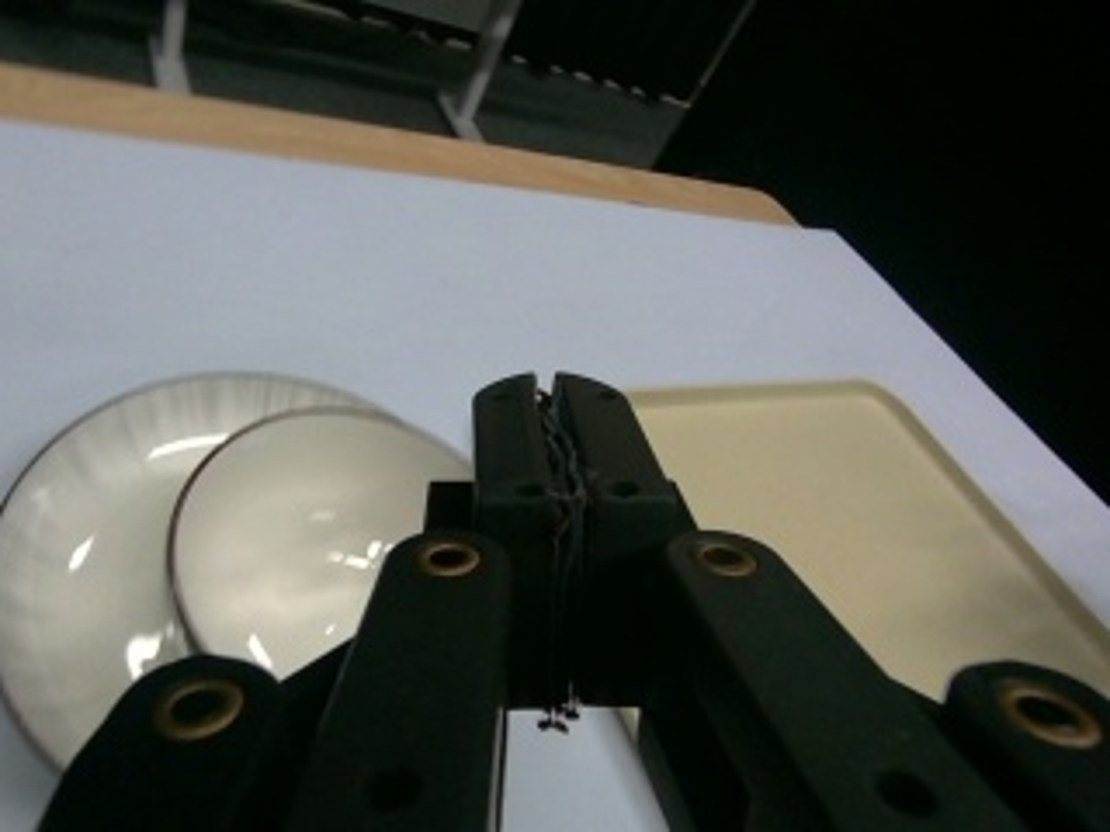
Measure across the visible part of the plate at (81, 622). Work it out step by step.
True size ≈ 14.4 cm
Edge pixels: (4, 695), (247, 375)
Size in pixels = sqrt((247 - 4)^2 + (695 - 375)^2) = 402 px
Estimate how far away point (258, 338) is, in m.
0.37
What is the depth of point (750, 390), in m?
0.50
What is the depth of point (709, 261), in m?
0.63
